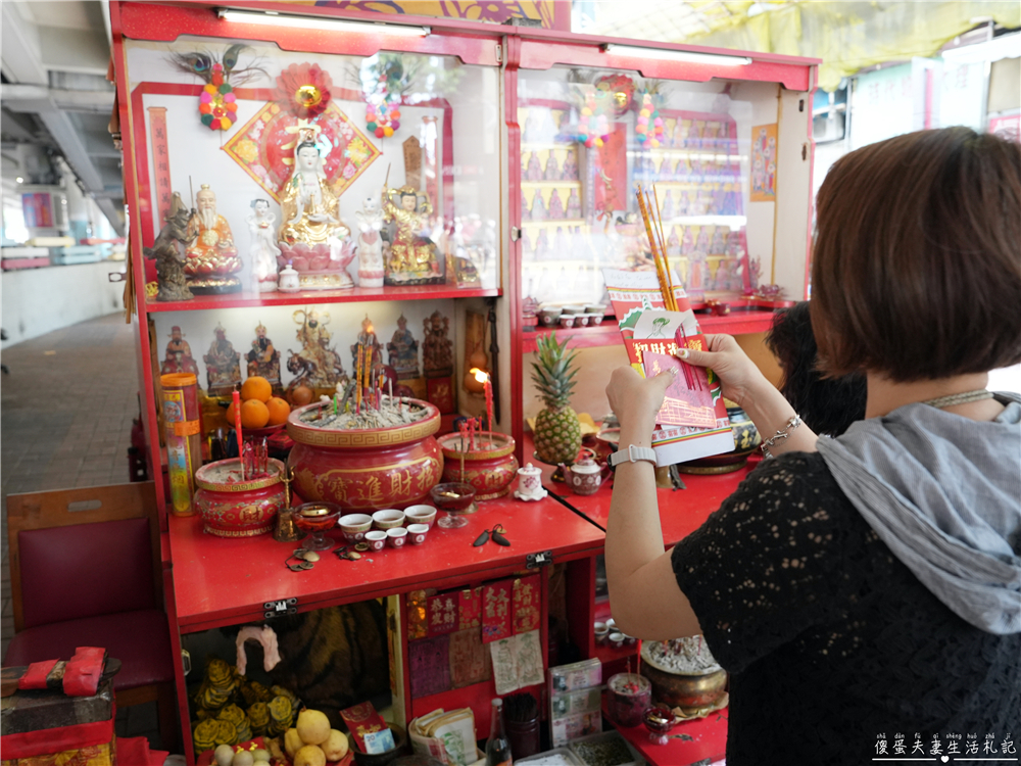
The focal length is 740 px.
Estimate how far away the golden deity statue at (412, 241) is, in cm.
273.6
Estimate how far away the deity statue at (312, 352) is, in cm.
280.9
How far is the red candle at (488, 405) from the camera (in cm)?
244.7
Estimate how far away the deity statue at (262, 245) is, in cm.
255.5
